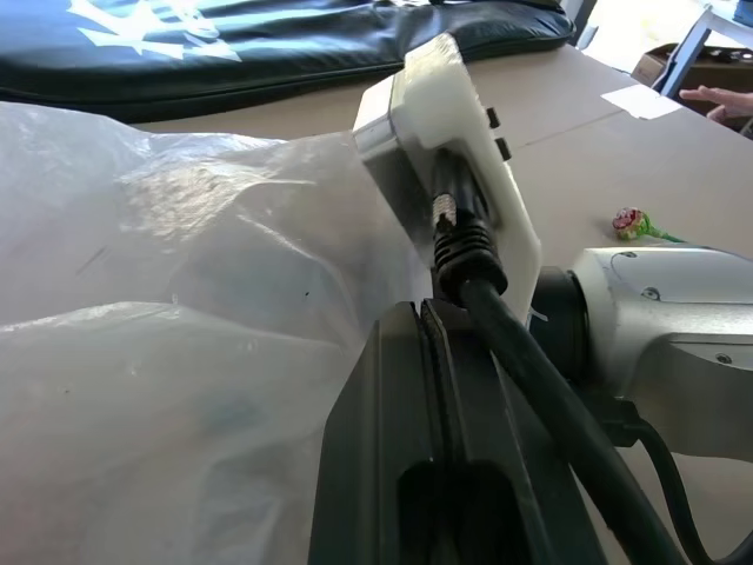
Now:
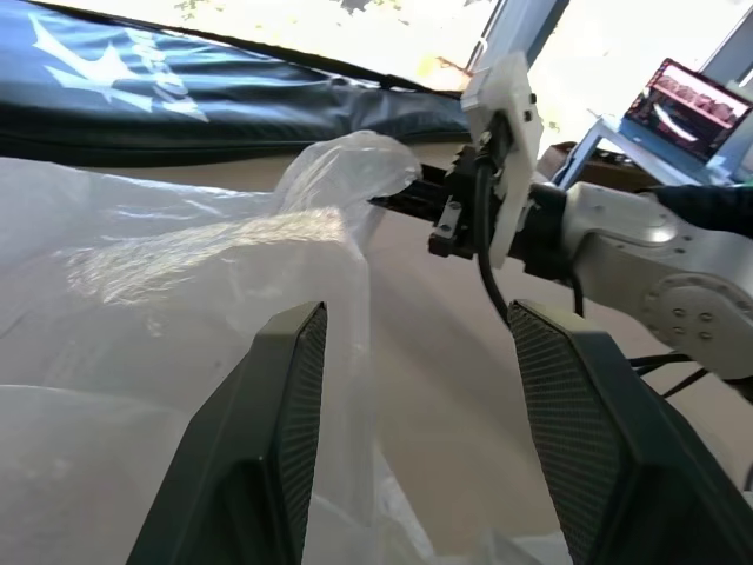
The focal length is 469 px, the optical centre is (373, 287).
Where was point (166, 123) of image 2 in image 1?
[199, 68]
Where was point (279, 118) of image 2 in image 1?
[317, 49]
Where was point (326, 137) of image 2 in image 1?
[371, 62]
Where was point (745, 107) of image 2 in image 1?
out of view
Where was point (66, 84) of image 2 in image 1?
[99, 42]
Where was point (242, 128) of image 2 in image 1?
[278, 64]
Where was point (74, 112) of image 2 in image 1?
[106, 68]
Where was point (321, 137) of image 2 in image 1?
[366, 63]
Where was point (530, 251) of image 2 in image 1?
moved
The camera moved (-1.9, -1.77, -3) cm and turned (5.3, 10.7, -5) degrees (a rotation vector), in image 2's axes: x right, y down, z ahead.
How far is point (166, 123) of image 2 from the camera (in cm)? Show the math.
Match in image 1: (199, 68)
Lens distortion: small
With the camera's turn undone = (199, 68) rotated by (-5.3, -10.7, 5) degrees = (120, 84)
Disparity in x = 120 - 166 = -46 px
Pixels from centre = 120 - 373 = -253 px
Depth = (focal length * move right - pixels from centre * move ahead) / disparity = (469 * (-1.9) - (-253) * (-3)) / (-46) = (-891.1 - 759) / (-46) = -1650.1 / (-46) = 35.9 cm
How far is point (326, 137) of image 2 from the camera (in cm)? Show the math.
Match in image 1: (371, 62)
Lens distortion: small
With the camera's turn undone = (371, 62) rotated by (-5.3, -10.7, 5) degrees = (302, 107)
Disparity in y = 107 - 137 = -30 px
Pixels from centre = 107 - 287 = -180 px
Depth = (focal length * move down - pixels from centre * move ahead) / disparity = (469 * (-1.77) - (-180) * (-3)) / (-30) = (-830.13 - 540) / (-30) = -1370.13 / (-30) = 45.7 cm
